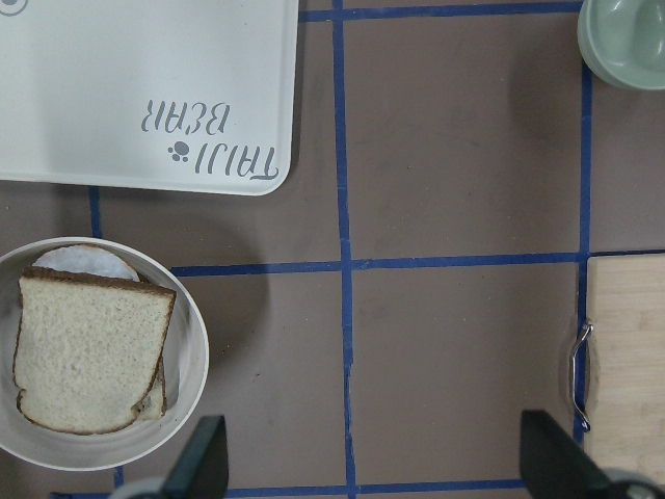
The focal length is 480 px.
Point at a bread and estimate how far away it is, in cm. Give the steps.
Location: (94, 330)
Endpoints: (17, 344), (157, 364)
Size in pixels = sqrt((157 - 17)^2 + (364 - 344)^2) = 141 px
Real size: about 12.4 cm
Distance = focal length * real size / size in pixels = 480 * 12.4 / 141 = 42.2 cm
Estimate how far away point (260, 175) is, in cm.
47.0
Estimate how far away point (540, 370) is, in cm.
49.5
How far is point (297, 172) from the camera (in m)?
0.472
